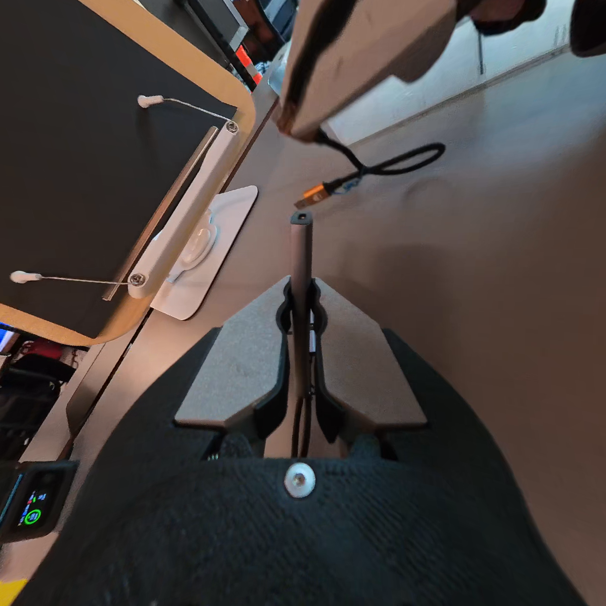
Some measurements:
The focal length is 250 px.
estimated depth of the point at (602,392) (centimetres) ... 10.9
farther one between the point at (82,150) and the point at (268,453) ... point at (82,150)
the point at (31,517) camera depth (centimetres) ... 28.9
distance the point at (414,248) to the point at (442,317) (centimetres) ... 5.9
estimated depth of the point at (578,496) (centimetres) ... 10.1
